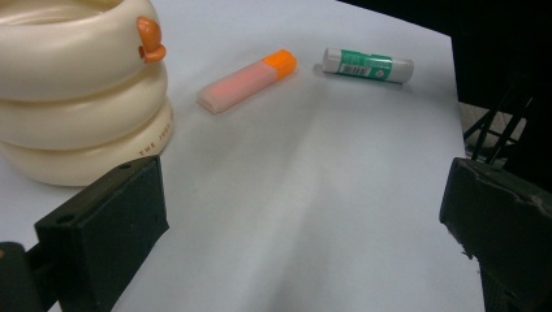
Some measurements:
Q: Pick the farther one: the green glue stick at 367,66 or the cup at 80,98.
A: the green glue stick
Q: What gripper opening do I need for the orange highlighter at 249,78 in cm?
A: 2.7 cm
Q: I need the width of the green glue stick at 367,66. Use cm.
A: 2.6 cm
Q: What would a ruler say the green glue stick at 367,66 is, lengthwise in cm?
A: 10.0 cm
